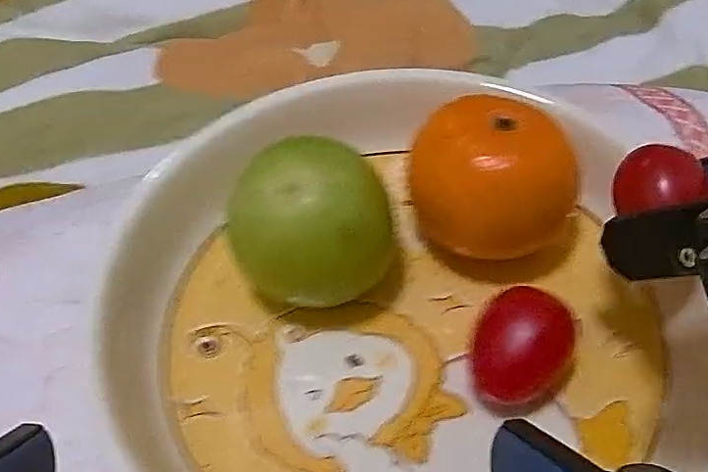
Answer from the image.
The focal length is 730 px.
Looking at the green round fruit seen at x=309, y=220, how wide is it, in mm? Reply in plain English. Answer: Side to side, the width of the green round fruit seen at x=309, y=220 is about 49 mm.
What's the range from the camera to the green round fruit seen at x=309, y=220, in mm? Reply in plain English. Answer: The range from the camera to the green round fruit seen at x=309, y=220 is 209 mm.
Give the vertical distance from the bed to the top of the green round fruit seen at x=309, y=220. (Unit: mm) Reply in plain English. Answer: Measured up from the bed, the highest point of the green round fruit seen at x=309, y=220 is at 46 mm.
